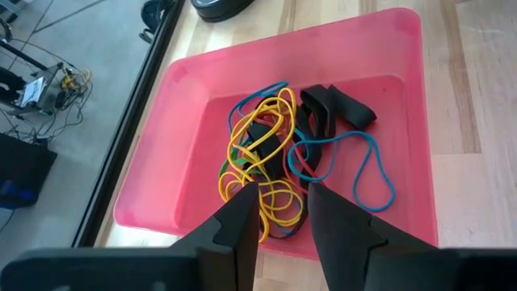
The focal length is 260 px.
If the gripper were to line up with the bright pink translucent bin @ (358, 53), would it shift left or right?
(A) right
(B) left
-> (A)
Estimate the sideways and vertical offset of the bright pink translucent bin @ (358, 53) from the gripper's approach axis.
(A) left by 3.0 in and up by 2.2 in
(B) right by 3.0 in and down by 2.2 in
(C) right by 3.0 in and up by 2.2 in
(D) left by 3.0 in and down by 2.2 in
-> (C)
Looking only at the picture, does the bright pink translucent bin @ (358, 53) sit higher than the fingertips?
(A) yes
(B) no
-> (A)
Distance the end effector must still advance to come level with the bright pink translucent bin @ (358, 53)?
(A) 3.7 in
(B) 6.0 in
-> (B)
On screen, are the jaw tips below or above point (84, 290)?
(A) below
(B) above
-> (B)
